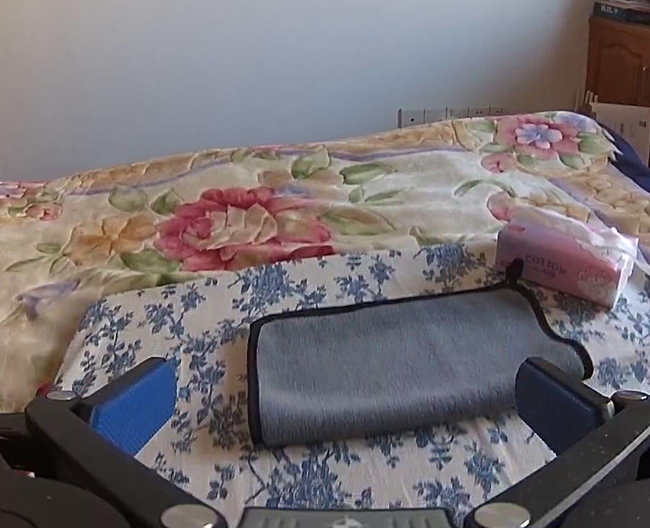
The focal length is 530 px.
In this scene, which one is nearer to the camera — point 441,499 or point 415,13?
point 441,499

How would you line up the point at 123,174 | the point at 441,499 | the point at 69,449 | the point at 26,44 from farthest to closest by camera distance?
the point at 26,44 > the point at 123,174 > the point at 441,499 > the point at 69,449

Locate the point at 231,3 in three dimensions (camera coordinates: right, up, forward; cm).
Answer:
(-29.4, 79.4, 146.9)

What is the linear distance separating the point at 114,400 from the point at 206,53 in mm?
1616

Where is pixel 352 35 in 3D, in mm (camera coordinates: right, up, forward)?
(81, 721, 1571)

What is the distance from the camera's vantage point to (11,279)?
0.654 metres

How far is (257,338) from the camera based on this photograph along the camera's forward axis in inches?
19.67

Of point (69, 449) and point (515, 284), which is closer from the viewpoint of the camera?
point (69, 449)

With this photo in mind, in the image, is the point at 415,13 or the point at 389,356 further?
the point at 415,13

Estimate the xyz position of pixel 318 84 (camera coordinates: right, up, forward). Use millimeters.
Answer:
(-24, 577, 1641)

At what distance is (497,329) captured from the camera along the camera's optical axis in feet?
1.619

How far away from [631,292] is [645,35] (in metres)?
1.279

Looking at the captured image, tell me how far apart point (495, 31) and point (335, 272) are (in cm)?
139.3

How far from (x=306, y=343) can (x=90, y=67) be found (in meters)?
1.420

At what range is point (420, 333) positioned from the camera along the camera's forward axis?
496mm

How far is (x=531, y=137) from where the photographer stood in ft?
3.216

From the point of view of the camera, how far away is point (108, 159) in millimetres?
1657

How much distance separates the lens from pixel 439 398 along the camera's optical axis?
404 mm

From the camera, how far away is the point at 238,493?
0.357 m

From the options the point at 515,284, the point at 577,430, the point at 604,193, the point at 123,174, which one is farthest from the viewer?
the point at 123,174

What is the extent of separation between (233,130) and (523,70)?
40.53 inches

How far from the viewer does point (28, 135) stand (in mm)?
1563

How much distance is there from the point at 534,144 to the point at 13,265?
3.084 feet
